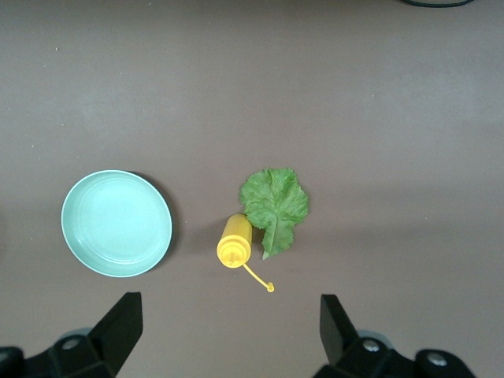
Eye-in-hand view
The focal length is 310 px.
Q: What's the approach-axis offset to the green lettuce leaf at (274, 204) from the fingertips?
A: 379 mm
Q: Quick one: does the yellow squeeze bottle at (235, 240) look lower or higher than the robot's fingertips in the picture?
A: higher
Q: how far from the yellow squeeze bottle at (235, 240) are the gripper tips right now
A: 257 mm
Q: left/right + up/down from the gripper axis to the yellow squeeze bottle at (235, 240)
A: left 13 mm, down 39 mm
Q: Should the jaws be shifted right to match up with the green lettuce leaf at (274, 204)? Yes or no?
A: yes
